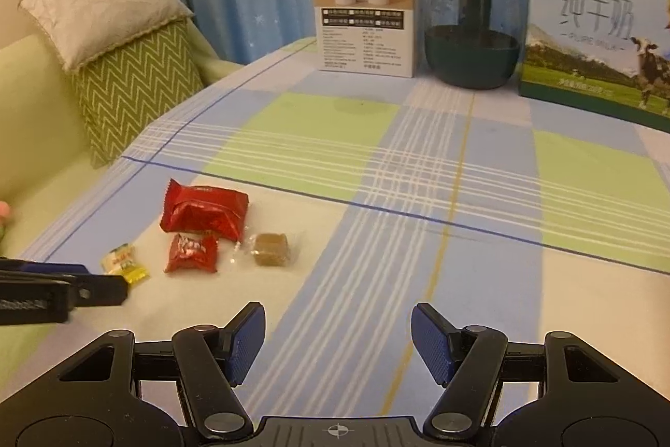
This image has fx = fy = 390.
In the camera view, which way is the larger red packet at [203, 209] from the milk carton at [618, 40]: left or right?
Answer:
Left.
Down or up in the picture: which way must the larger red packet at [203, 209] go to end up at the white box at [367, 10]?
Answer:
Up.
Ignoring left and right, is the milk carton at [618, 40] up or down from the yellow-green wrapped bar at [126, 264] in the picture?
Answer:
Up.
In terms of the image's left and right, which way does the milk carton at [618, 40] go to reach the brown cube candy at [272, 248]?
Answer:
Left.
